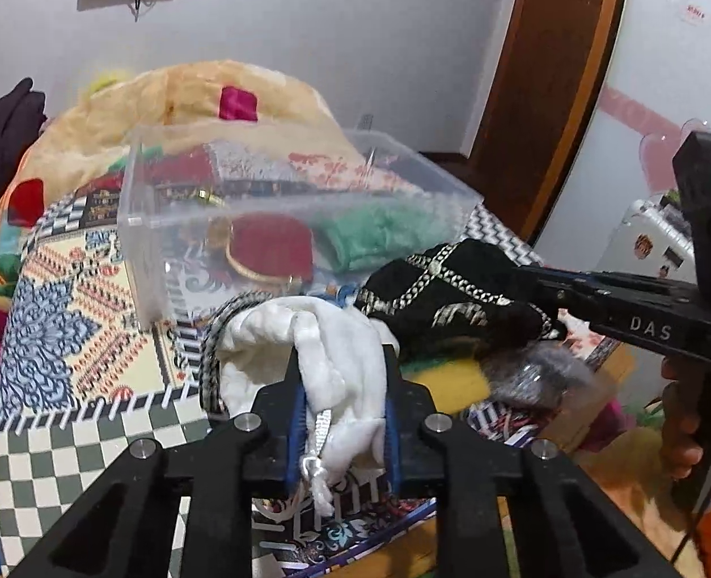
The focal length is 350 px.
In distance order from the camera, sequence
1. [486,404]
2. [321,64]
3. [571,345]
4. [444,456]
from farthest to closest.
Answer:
[321,64]
[571,345]
[486,404]
[444,456]

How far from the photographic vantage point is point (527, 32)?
4.913 ft

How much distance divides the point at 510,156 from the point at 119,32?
220.7 centimetres

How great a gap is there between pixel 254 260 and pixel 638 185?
1262 mm

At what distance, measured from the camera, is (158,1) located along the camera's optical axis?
2.725 feet

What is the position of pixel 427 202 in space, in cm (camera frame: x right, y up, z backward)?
(5.0, 5.9, -23.2)

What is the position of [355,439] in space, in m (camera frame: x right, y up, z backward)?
(0.000, -0.043, -0.093)

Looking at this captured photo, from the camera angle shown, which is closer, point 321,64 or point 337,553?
point 337,553

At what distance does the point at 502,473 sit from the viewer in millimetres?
66

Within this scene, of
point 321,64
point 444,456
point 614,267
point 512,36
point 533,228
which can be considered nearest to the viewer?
point 444,456

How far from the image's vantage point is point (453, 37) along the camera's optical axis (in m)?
1.582

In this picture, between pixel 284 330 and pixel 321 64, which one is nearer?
pixel 284 330

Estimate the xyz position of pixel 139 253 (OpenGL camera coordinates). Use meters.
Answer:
(-0.108, 0.017, -0.151)

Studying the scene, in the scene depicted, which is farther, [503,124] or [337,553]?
[503,124]

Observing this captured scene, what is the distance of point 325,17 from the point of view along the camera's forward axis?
1229 mm

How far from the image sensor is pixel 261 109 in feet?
2.148

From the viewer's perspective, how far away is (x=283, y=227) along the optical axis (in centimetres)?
19.0

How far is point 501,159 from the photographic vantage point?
2012mm

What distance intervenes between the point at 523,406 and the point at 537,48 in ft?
7.252

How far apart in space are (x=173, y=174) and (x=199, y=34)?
127.5cm

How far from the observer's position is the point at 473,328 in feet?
0.523

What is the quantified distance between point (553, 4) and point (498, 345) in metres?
2.268

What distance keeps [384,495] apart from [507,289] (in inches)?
4.75
